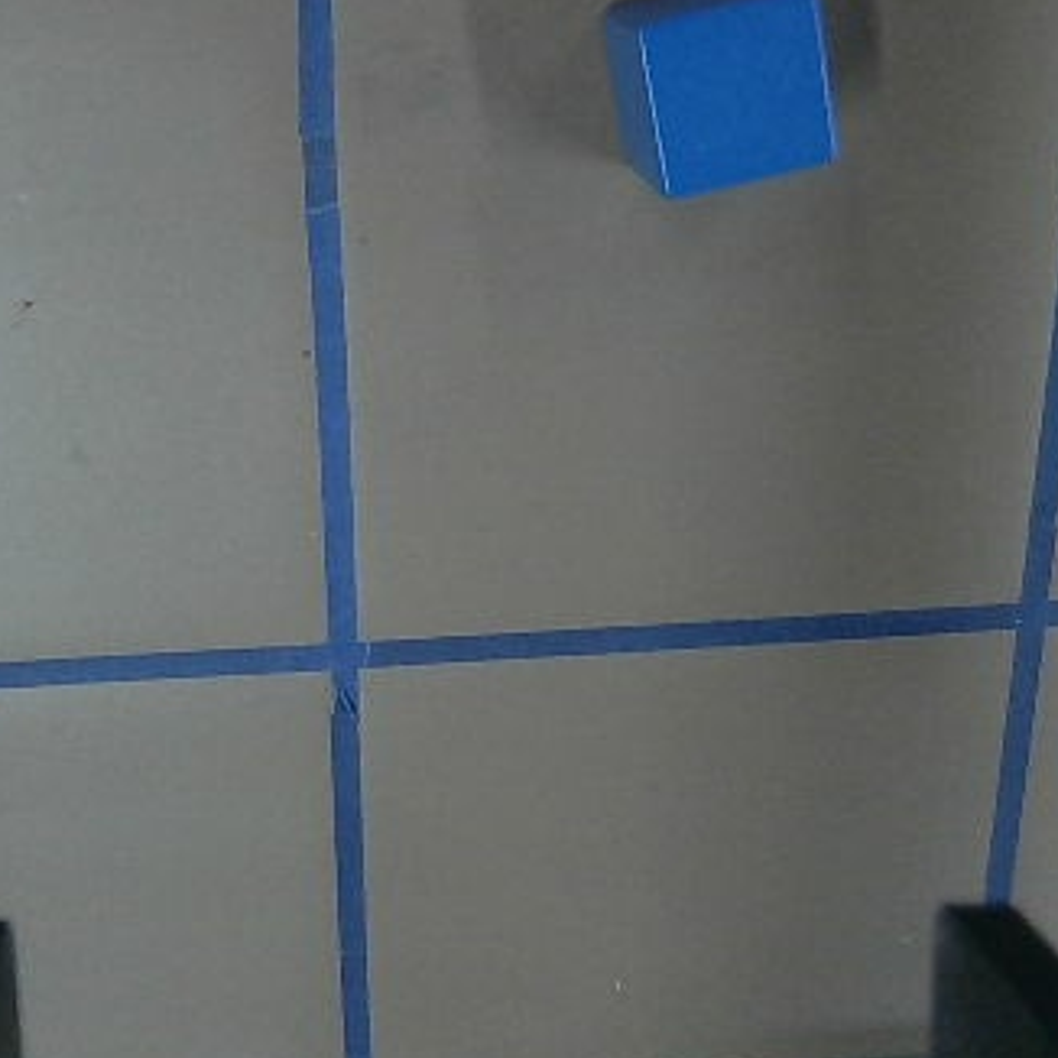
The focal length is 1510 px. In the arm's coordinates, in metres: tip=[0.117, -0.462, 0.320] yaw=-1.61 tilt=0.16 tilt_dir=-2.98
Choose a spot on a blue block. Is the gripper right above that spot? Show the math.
Blue block: pixel (718, 63)
Where the gripper would land: (357, 312)
Error right in the picture ≈ 0.097 m
Error up in the picture ≈ 0.076 m
Picture right, in the arm's axes = (cos(yaw), sin(yaw)) = (cos(-1.61), sin(-1.61)) = (-0.039, -0.999)
Picture up, in the arm's axes = (-sin(yaw), cos(yaw)) = (0.999, -0.039)
Move = error right × picture right + error up × picture up = 0.097 × (-0.039, -0.999) + 0.076 × (0.999, -0.039) = (0.072, -0.100) m
New position = tip + move = (0.117, -0.462) + (0.072, -0.100) = (0.189, -0.562) m
Length of the move = √(0.072² + (-0.100)²) = 0.123 m
Lined up (within 0.02 m)? 0.123 ≥ 0.02, so no
